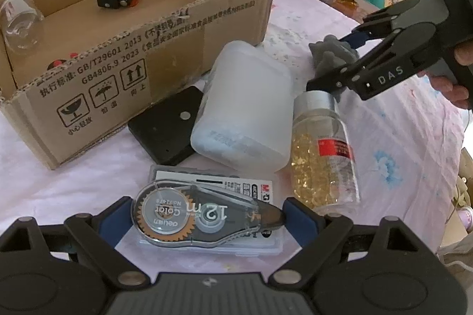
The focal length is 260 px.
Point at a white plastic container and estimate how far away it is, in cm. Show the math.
Position in the image: (244, 118)
Edges: (203, 95), (292, 120)
Span in the image = √((292 - 203)² + (120 - 95)²) = 92 px
Real span ≈ 6.0 cm
Depth = focal length × real span / span in the image = 260 × 6.0 / 92 = 17.0 cm
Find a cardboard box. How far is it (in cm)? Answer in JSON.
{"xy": [138, 54], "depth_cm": 16.3}
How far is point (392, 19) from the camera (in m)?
0.19
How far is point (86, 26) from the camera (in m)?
0.27
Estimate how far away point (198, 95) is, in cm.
21.6
